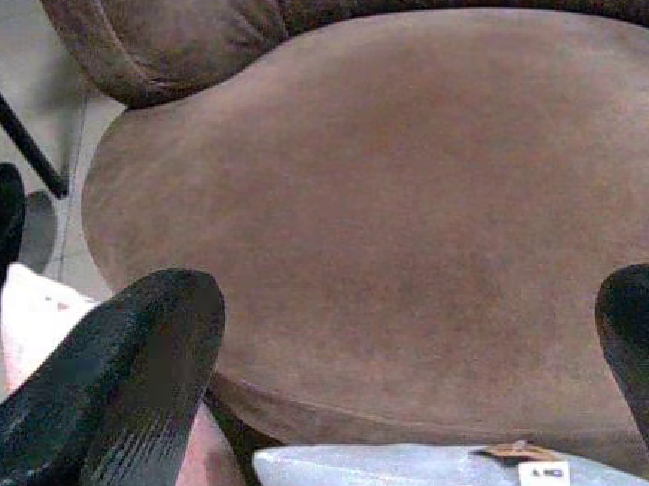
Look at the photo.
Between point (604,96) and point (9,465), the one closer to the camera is point (9,465).
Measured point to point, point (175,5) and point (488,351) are 484 millimetres apart.
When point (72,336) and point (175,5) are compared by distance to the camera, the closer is point (72,336).
